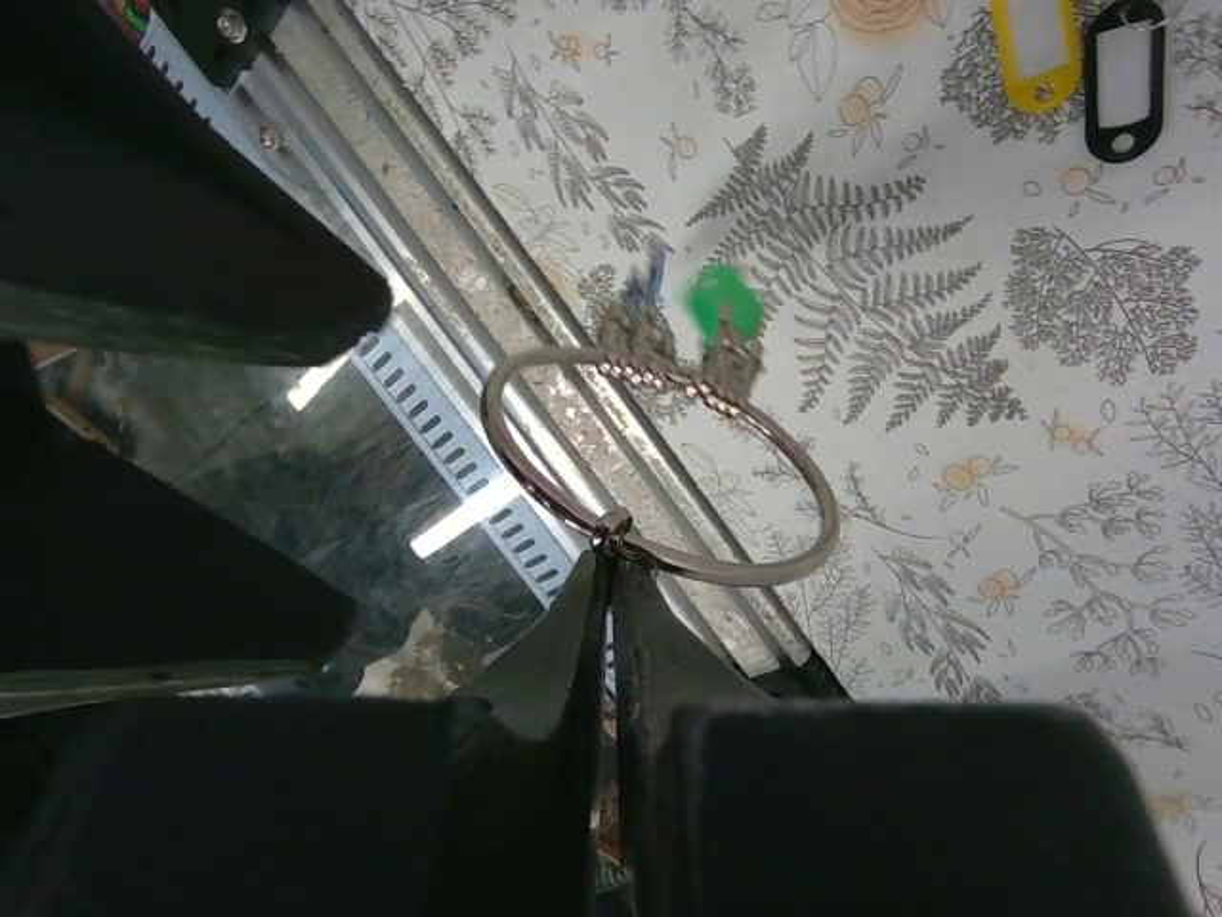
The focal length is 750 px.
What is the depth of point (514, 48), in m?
0.315
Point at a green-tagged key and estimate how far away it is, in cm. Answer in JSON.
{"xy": [718, 291], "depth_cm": 32.6}
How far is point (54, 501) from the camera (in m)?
0.136
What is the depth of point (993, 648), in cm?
34.9
